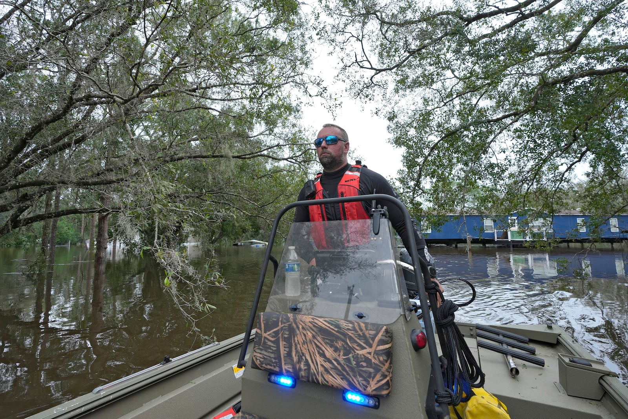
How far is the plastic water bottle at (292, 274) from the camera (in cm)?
198.6
